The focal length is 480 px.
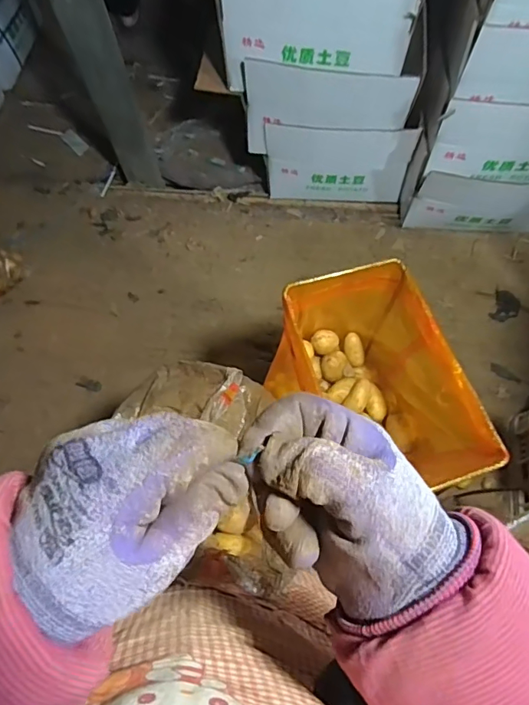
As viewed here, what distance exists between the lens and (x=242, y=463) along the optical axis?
218 mm

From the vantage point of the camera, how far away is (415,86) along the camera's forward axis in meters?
1.020

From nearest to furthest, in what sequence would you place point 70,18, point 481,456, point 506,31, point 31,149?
1. point 481,456
2. point 506,31
3. point 70,18
4. point 31,149

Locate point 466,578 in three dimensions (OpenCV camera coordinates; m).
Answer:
(0.083, 0.093, 0.196)

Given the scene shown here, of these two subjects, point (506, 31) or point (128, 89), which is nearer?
point (506, 31)

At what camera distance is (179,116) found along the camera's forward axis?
157.6 cm

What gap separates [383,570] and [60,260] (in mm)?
1348

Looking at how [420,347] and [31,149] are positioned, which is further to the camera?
[31,149]

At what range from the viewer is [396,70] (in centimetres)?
101.1

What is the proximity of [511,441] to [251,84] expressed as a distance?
3.305 ft

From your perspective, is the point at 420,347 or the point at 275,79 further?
the point at 275,79

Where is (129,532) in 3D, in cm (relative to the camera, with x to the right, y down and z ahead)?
(-5.3, 7.0, 18.7)

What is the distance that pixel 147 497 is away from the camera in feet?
0.610

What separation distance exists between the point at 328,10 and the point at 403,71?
0.692 ft

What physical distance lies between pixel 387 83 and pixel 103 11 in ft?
2.062

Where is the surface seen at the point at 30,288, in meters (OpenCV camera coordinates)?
(-0.653, -0.178, 1.332)

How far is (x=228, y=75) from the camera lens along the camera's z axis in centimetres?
107.8

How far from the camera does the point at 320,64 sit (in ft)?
3.372

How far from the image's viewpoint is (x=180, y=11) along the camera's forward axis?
1.753 metres

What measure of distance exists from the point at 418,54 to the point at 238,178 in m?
0.584

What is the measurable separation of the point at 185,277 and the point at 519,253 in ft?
3.024

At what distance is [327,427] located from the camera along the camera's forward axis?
229 millimetres

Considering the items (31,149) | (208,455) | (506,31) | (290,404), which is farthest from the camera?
(31,149)
